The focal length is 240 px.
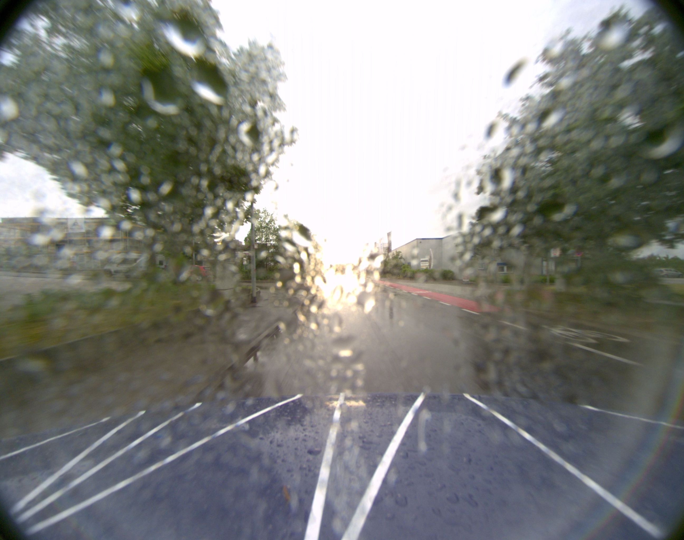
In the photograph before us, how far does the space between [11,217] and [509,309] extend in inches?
2347

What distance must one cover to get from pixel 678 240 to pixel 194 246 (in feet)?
113

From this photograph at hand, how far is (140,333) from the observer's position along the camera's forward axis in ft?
14.8

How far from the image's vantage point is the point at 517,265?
2935cm

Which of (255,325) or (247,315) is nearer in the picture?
(255,325)

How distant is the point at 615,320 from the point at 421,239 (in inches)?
1204

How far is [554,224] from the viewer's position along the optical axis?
28.1 feet

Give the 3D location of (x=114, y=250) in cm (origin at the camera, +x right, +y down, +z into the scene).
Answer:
(-3428, -338, 3595)

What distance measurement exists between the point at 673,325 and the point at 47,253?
56.8 meters

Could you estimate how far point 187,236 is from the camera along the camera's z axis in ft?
38.7

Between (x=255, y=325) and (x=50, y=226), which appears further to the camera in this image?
(x=50, y=226)

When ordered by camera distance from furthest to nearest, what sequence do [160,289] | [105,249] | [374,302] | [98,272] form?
1. [105,249]
2. [98,272]
3. [374,302]
4. [160,289]

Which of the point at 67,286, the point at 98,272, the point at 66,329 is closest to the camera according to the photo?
the point at 66,329

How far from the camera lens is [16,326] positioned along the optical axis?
3.78 m

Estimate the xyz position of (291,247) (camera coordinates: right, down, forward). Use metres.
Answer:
(-6.71, -3.25, 31.25)

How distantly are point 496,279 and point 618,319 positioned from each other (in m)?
19.6

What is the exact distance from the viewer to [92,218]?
116ft

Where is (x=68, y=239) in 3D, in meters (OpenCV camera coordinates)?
(-40.66, -4.87, 35.51)

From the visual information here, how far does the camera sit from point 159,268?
24682 millimetres

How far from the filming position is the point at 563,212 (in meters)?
7.11

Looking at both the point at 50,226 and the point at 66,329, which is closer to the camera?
the point at 66,329

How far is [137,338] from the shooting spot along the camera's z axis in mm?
4388

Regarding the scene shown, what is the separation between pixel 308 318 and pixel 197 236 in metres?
7.74
